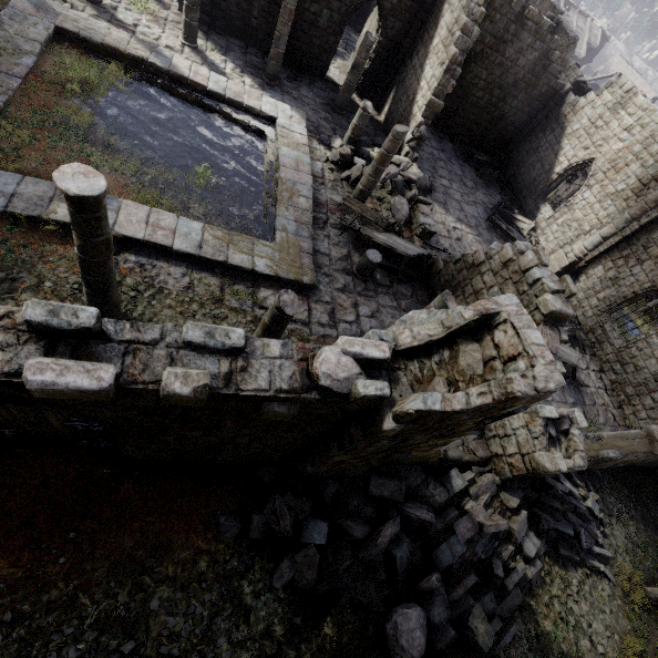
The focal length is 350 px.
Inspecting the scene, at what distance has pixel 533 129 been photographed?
21.6m

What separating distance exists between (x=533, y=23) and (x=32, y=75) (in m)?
21.4

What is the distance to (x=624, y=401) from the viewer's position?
49.3 feet

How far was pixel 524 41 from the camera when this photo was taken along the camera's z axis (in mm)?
18014

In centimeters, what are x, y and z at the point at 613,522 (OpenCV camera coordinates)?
(927, 631, 1132)

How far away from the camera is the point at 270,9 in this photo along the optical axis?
1637cm

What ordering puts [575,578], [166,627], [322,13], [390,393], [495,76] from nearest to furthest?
1. [390,393]
2. [166,627]
3. [575,578]
4. [322,13]
5. [495,76]

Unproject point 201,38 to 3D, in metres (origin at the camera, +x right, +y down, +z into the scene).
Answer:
(-5.61, -12.75, 15.77)

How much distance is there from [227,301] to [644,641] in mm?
14123

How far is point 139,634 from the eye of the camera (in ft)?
17.6

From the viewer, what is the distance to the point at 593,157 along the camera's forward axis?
17.9 m

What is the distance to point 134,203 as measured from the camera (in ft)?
30.9

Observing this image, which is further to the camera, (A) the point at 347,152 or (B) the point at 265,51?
(B) the point at 265,51

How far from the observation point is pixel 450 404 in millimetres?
3914

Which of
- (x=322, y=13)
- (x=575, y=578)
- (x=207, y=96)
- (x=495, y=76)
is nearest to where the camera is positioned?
(x=575, y=578)

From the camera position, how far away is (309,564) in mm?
6374

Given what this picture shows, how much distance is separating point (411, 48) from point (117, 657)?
23302 millimetres

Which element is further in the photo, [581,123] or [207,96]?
[581,123]

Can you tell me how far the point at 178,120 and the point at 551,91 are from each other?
20.4m

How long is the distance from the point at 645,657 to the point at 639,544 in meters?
3.35

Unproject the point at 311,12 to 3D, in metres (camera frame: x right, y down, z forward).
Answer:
(-0.79, -14.66, 16.58)

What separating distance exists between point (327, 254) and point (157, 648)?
1030 cm
